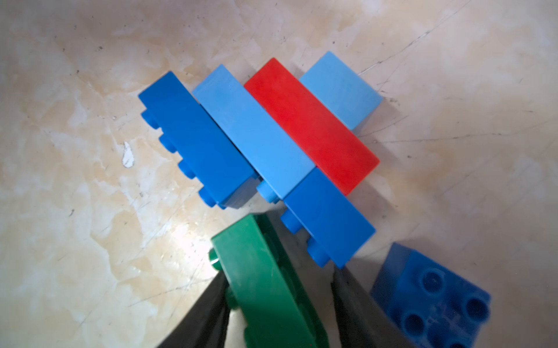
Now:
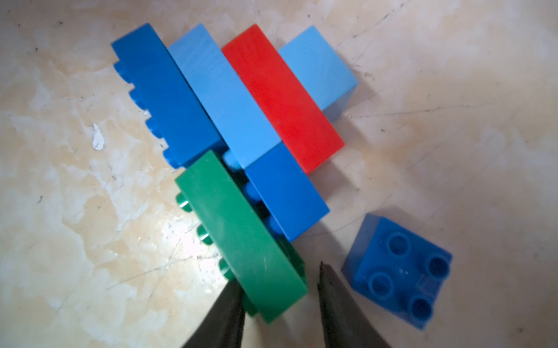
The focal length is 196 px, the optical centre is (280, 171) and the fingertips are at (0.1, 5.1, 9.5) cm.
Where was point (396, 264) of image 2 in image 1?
[429, 301]
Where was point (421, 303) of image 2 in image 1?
[458, 346]
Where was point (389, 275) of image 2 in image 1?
[422, 314]
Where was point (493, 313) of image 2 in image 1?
out of view
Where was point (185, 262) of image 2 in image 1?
[206, 283]
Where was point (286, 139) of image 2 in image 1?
[320, 164]
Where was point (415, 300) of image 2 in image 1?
[451, 345]
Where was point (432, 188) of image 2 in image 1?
[462, 219]
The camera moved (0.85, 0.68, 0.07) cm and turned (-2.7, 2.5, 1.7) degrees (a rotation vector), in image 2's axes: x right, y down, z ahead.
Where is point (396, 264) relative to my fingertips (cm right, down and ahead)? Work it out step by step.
Match in image 1: (429, 301)
Lens distortion: small
Corrected for the turn = (429, 301) rotated by (2.7, -2.5, -1.7) degrees = (415, 280)
Disparity in x = 415 - 396 = 19 px
Pixels from centre = 415 - 280 = 135 px
Depth = (focal length * move right - pixels from centre * move ahead) / disparity = (196 * 0.85 - 135 * 0.07) / 19 = (166.6 - 9.45) / 19 = 157.15 / 19 = 8.3 cm
Right of the camera ~ 4.9 cm
Down from the camera ~ 3.7 cm
Offset = (right, down, depth) - fingertips = (4.9, 3.7, 8.3) - (0.1, 5.1, 9.5) = (4.8, -1.4, -1.2) cm
Would closing now pinch that exact spot? maybe
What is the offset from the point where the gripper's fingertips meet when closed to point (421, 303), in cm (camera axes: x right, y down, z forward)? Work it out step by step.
Match in image 1: (458, 346)
Lens distortion: small
Corrected for the turn = (458, 346) rotated by (2.7, -2.5, -1.7) degrees = (441, 319)
Disparity in x = 441 - 421 = 20 px
Pixels from centre = 441 - 280 = 161 px
Depth = (focal length * move right - pixels from centre * move ahead) / disparity = (196 * 0.85 - 161 * 0.07) / 20 = (166.6 - 11.27) / 20 = 155.33 / 20 = 7.8 cm
Right of the camera ~ 5.6 cm
Down from the camera ~ 4.9 cm
Offset = (right, down, depth) - fingertips = (5.6, 4.9, 7.8) - (0.1, 5.1, 9.5) = (5.5, -0.2, -1.7) cm
Would closing now pinch that exact spot? no
